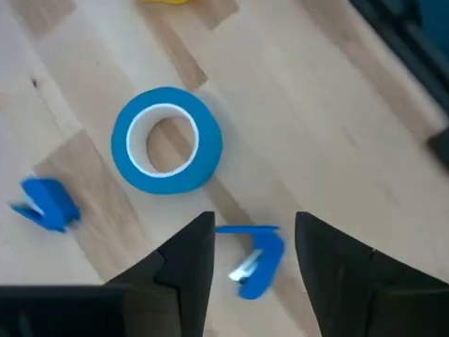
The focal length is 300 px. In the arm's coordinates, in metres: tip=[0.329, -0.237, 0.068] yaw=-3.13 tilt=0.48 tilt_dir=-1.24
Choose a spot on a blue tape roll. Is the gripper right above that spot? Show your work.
Blue tape roll: at (166, 139)
Where the gripper would land: (266, 215)
Error right in the picture ≈ -0.062 m
Error up in the picture ≈ 0.049 m
Picture right, in the arm's axes = (cos(yaw), sin(yaw)) = (cos(-3.13), sin(-3.13)) = (-1.000, -0.012)
Picture up, in the arm's axes = (-sin(yaw), cos(yaw)) = (0.012, -1.000)
Move = error right * picture right + error up * picture up = -0.062 * (-1.000, -0.012) + 0.049 * (0.012, -1.000) = (0.063, -0.048) m
Goal = tip + move = (0.329, -0.237) + (0.063, -0.048) = (0.392, -0.285) m
Distance to move = sqrt(0.063^2 + (-0.048)^2) = 0.079 m
Lined up (within 0.02 m)? 0.079 >= 0.02, so no
